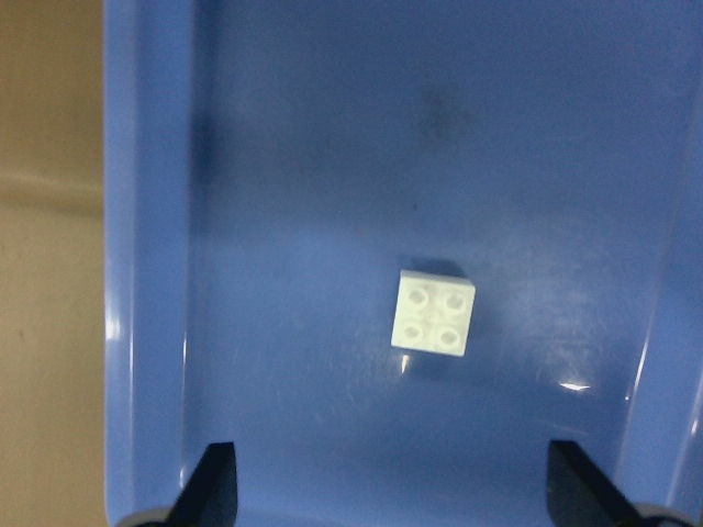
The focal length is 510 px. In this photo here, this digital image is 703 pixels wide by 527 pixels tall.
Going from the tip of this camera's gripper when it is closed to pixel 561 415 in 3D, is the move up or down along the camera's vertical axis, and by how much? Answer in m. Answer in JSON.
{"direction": "down", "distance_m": 0.022}

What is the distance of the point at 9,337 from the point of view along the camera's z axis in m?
0.291

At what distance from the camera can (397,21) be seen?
241 mm

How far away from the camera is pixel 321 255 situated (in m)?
0.265

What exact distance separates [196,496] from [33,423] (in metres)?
0.244

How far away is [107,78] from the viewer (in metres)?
0.224

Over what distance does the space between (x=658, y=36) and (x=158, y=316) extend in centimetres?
26.9

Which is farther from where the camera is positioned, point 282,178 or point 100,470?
point 100,470

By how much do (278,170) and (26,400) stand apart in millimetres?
203

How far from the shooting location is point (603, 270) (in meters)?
0.252

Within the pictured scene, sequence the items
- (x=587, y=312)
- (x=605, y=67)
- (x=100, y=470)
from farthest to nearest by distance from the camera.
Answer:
(x=100, y=470) > (x=587, y=312) > (x=605, y=67)

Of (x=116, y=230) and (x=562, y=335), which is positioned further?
(x=562, y=335)

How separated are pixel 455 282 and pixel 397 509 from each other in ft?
0.418

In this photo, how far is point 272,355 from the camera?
277 millimetres

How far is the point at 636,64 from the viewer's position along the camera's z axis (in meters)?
0.234

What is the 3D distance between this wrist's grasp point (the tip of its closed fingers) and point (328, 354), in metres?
0.117

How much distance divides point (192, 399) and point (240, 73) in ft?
0.576

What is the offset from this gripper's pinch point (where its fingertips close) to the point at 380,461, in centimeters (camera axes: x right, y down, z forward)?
(0.2, 5.1, 12.2)

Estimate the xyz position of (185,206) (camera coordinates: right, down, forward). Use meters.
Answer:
(-0.084, -0.029, 0.253)

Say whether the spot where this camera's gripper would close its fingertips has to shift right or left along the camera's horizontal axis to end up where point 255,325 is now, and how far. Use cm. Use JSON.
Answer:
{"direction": "left", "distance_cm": 6.6}

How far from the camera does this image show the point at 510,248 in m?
0.255

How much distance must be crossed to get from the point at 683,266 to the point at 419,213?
121mm

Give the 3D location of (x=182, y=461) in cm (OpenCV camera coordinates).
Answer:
(-9.3, 10.6, 27.5)

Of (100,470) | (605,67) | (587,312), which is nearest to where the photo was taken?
(605,67)

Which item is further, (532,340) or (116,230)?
(532,340)

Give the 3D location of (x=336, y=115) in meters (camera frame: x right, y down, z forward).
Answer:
(-0.009, -0.074, 0.251)

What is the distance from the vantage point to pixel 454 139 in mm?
248
